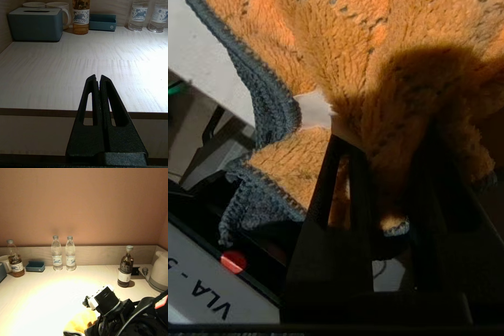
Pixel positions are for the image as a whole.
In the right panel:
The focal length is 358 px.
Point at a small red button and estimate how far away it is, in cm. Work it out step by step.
Position in the image: (233, 261)
Edges: (223, 252), (246, 269)
Size in pixels = √((246 - 223)² + (269 - 252)²) = 29 px
Real size ≈ 2.3 cm
Depth = focal length · real size / size in pixels = 358 · 2.3 / 29 = 28.4 cm
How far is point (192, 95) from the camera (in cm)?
99.8
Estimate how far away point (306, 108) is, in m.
0.121
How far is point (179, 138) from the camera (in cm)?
103.7
